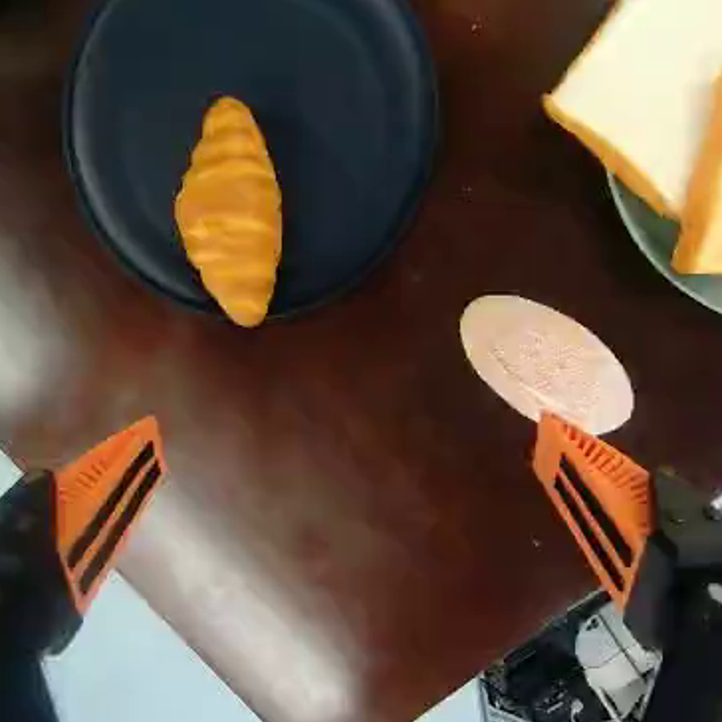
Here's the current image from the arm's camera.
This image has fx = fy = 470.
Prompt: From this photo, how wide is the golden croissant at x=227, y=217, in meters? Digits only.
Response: 0.065

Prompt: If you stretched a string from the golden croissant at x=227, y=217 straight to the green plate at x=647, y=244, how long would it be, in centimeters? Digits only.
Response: 25.6

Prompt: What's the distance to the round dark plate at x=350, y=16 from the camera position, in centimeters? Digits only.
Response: 30.5

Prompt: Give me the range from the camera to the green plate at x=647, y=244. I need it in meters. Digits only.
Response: 0.286

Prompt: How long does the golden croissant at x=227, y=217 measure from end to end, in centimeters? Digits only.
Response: 14.0

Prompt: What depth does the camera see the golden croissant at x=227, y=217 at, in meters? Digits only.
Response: 0.286

